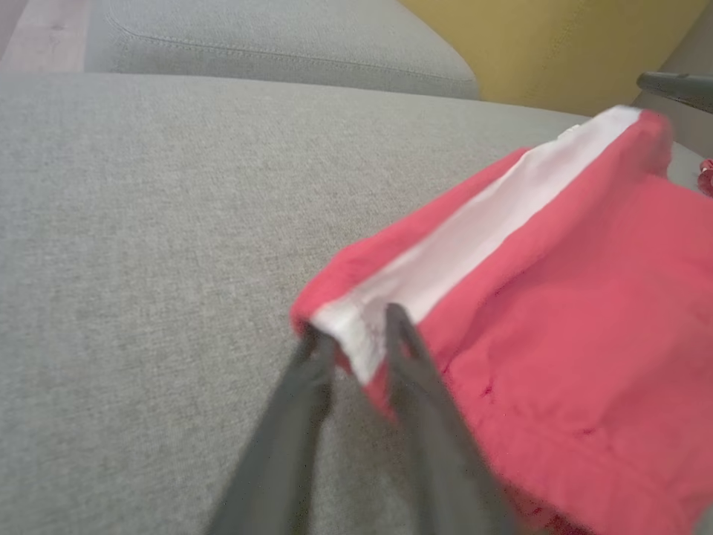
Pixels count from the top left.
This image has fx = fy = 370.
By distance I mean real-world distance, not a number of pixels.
pixel 208,273 to pixel 201,238 straight line	1.9 centimetres
3D distance between pixel 359,163 and pixel 490,50	56.2 centimetres
farther from lens, pixel 359,163 or pixel 208,273	pixel 359,163
pixel 490,50 distance to camera	61.2 centimetres
depth reading for pixel 515,76	59.2 centimetres
viewer distance to pixel 306,249	15.7 centimetres
